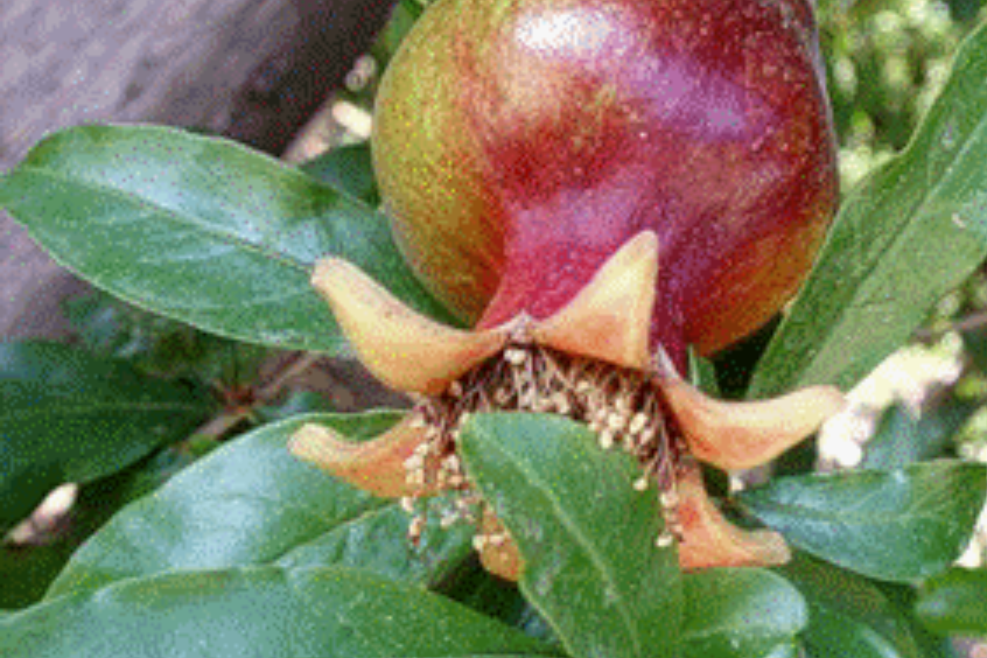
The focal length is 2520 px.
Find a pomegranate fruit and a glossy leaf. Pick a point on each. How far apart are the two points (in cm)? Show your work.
Pomegranate fruit: pixel (596, 218), depth ~ 24.4 cm
Glossy leaf: pixel (264, 519), depth ~ 26.2 cm
Gap across the image ~ 4.7 cm
Depth gap = 26.2 - 24.4 = 1.8 cm
Straight-line distance = sqrt(gap across the image**2 + depth gap**2) = sqrt(4.7**2 + 1.8**2) = 5.0 cm
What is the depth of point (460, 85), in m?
0.248
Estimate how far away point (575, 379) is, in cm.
24.4
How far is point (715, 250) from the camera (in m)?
0.248
